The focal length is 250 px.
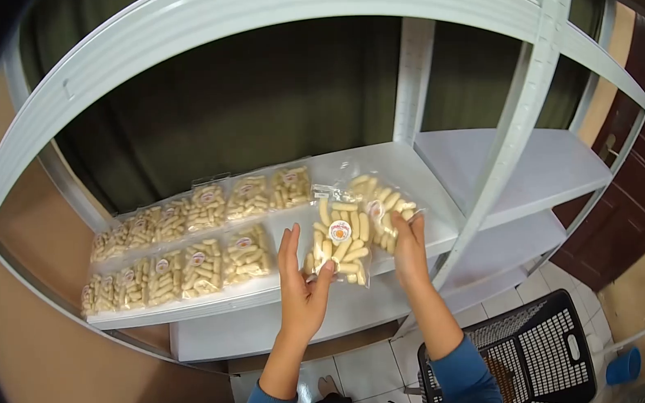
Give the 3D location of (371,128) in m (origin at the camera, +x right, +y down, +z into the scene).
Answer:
(0.110, -0.171, 0.560)

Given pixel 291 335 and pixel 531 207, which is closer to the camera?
pixel 291 335

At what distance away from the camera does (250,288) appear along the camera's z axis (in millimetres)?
370

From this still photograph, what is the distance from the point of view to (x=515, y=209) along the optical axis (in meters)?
0.455

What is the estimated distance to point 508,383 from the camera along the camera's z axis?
54.6 centimetres

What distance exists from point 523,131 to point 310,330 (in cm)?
37.4

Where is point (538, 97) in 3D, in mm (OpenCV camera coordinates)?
(259, -139, 204)

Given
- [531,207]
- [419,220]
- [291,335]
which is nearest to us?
[291,335]

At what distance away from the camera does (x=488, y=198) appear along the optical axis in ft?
1.075

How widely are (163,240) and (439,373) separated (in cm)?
54.8

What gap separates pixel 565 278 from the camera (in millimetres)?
1233

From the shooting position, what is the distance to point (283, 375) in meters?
0.247

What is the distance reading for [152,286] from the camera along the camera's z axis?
357 millimetres

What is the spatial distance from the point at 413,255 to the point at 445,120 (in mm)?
459

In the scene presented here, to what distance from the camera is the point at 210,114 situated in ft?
1.453

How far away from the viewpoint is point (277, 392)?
0.241 metres

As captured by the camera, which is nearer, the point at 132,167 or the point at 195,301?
the point at 195,301

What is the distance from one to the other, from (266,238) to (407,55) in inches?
17.95

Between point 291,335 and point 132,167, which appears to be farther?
point 132,167

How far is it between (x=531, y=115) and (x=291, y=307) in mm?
389

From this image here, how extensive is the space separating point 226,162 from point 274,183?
5.02 inches

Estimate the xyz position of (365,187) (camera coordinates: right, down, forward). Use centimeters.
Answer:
(6.2, -2.1, 36.5)

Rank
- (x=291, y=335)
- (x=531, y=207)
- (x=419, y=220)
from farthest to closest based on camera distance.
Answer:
(x=531, y=207)
(x=419, y=220)
(x=291, y=335)
